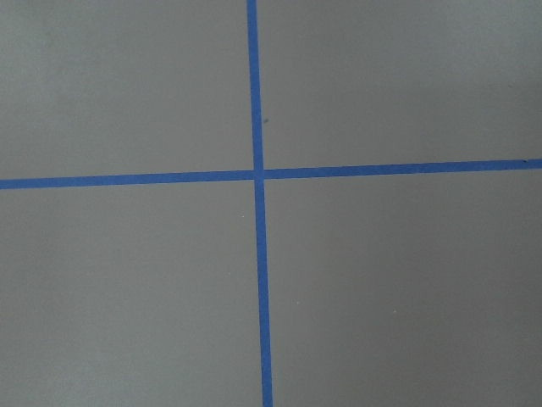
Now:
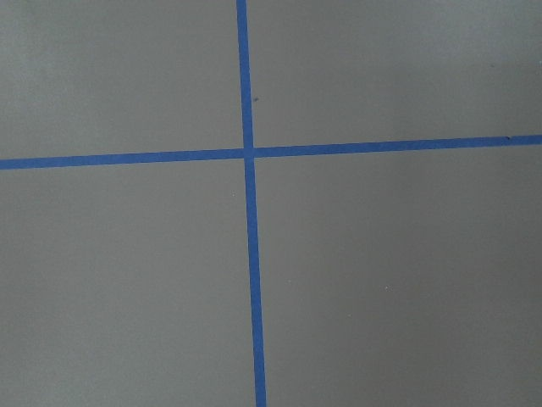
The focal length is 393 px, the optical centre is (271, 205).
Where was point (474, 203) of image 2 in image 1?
[487, 227]
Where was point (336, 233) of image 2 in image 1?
[345, 256]
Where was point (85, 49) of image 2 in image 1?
[99, 70]
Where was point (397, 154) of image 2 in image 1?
[409, 177]
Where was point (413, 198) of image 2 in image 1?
[424, 222]
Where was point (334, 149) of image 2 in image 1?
[344, 171]
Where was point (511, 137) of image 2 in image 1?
[527, 160]
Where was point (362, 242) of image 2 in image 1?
[371, 265]
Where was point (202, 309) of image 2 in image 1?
[212, 328]
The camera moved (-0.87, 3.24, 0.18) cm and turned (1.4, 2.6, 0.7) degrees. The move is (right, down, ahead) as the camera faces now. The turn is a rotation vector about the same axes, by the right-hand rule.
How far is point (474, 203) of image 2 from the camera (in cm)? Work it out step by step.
In image 1: (487, 227)
Lens distortion: small
Without the rotation = (487, 227) rotated by (-1.4, -2.6, -0.7) degrees = (465, 234)
Parallax in y = 234 − 203 = 31 px
Pixels from centre = 234 − 205 = 29 px
Depth = (focal length × move down − pixels from centre × move ahead) / parallax = (393 × 3.24 − 29 × 0.18) / 31 = (1273.32 − 5.22) / 31 = 1268.1 / 31 = 40.9 cm
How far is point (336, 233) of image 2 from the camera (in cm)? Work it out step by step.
In image 1: (345, 256)
Lens distortion: small
Without the rotation = (345, 256) rotated by (-1.4, -2.6, -0.7) degrees = (328, 265)
Parallax in y = 265 − 233 = 32 px
Pixels from centre = 265 − 205 = 60 px
Depth = (focal length × move down − pixels from centre × move ahead) / parallax = (393 × 3.24 − 60 × 0.18) / 32 = (1273.32 − 10.8) / 32 = 1262.52 / 32 = 39.5 cm
